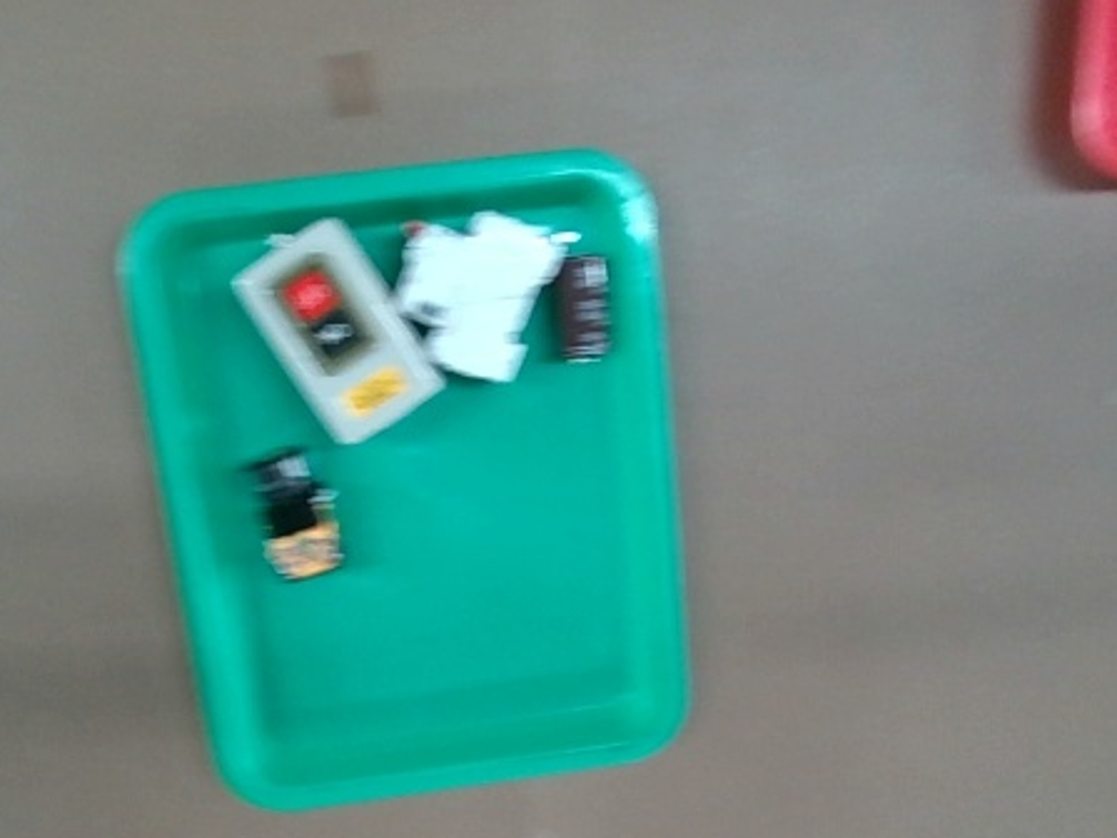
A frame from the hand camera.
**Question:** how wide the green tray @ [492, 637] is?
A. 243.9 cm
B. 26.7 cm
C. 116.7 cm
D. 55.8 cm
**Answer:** B

